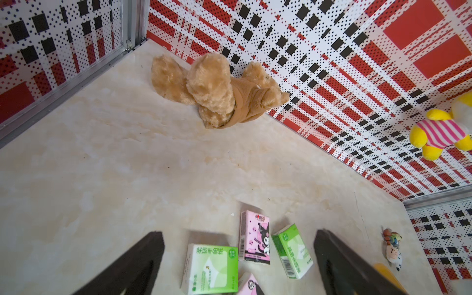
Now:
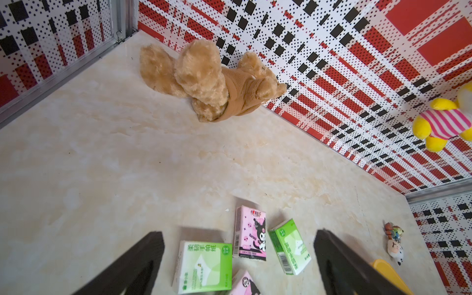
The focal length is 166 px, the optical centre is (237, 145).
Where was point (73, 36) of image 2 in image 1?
[86, 45]
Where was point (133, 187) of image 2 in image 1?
[144, 191]
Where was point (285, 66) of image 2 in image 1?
[287, 75]
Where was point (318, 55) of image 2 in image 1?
[319, 66]
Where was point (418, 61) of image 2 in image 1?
[414, 74]
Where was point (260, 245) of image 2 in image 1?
[265, 249]
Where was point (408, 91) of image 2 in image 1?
[405, 101]
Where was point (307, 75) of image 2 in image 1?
[309, 84]
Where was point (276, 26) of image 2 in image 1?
[280, 38]
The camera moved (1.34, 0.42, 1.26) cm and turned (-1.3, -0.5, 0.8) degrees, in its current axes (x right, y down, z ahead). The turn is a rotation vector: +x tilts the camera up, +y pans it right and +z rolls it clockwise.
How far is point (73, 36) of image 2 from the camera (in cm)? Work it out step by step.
Same point in image 1: (86, 45)
Lens distortion: small, but non-square pixels can throw off triangulation
Estimated depth ≈ 31.8 cm
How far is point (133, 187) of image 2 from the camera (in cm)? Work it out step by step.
Same point in image 1: (144, 191)
Lens distortion: small
With the camera's turn undone = (144, 191) rotated by (1.3, 0.5, -0.8) degrees = (147, 188)
Disparity in x = 147 - 133 = 14 px
Pixels from centre = 147 - 237 = -90 px
Depth = (focal length × move right - pixels from centre × move ahead) / disparity = (166 × 1.34 - (-90) × 1.26) / 14 = (222.44 - (-113.4)) / 14 = 335.84 / 14 = 24.0 cm
